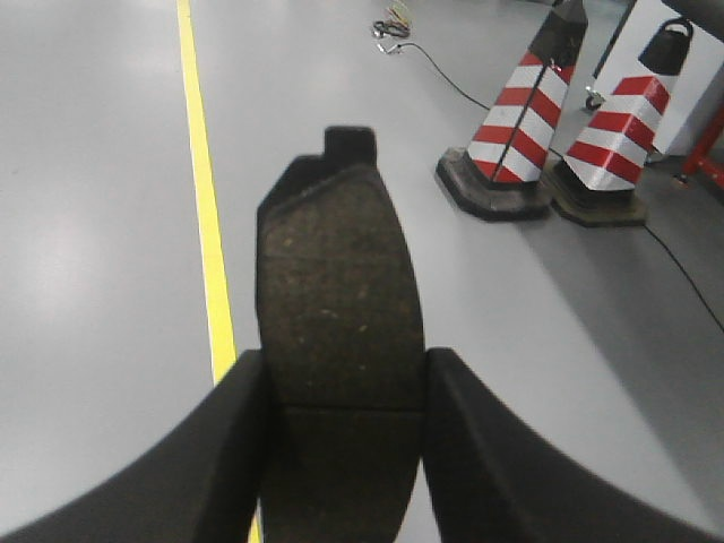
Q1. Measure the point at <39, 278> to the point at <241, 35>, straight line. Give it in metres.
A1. 1.67

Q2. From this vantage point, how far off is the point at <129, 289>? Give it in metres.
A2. 1.42

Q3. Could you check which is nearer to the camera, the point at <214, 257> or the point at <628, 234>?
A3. point at <214, 257>

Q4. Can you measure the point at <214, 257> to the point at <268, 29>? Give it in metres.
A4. 1.63

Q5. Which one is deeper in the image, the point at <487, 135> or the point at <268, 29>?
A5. point at <268, 29>

